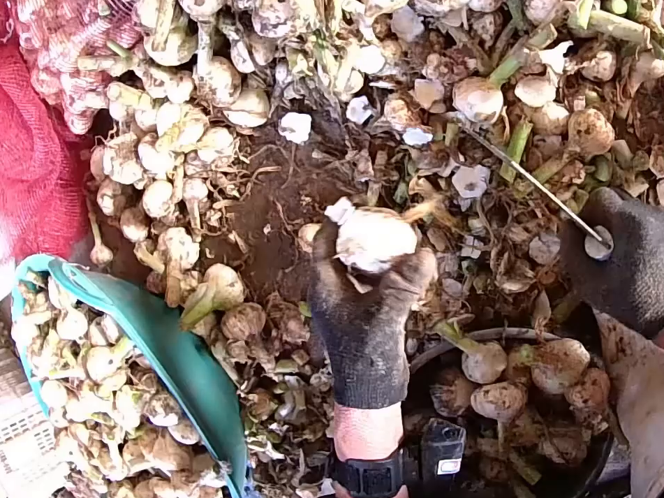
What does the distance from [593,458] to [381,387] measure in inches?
12.58

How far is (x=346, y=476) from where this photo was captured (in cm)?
27.9

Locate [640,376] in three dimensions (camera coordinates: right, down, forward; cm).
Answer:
(26.0, 12.4, 29.6)

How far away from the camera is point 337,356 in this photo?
271 millimetres

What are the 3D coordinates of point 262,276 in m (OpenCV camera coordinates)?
(-0.094, 0.037, 0.573)

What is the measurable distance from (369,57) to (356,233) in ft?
0.633

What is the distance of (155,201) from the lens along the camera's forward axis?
0.518m

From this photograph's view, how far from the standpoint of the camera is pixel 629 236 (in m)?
0.220

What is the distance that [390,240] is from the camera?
27.2 cm

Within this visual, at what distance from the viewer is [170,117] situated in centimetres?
44.8

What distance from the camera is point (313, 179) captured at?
19.90 inches

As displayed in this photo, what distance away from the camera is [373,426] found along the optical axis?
275 mm

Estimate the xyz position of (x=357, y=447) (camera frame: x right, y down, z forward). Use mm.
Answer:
(10, 136, 274)

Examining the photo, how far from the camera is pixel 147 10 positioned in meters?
0.337

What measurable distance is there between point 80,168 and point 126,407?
421 mm
